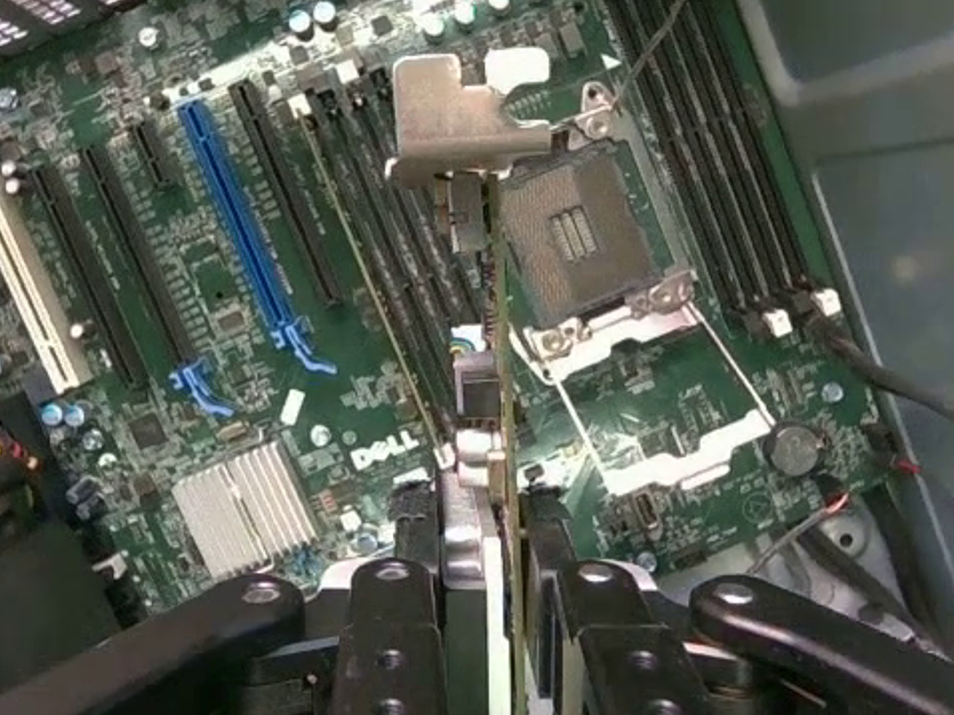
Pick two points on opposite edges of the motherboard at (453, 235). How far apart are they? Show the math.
Real size ≈ 30.6 cm
Edges: (35, 414), (770, 101)
Size in pixels = √((770 − 35)² + (414 − 101)²) = 799 px
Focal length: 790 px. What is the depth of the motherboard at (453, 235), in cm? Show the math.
Depth = focal length × real size / size in pixels = 790 × 30.6 / 799 = 30.3 cm
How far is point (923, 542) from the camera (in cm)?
32.4
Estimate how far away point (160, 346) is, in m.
0.302
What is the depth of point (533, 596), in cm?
12.0
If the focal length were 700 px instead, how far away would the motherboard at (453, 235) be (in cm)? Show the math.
Depth = focal length × real size / size in pixels = 700 × 30.6 / 799 = 26.8 cm
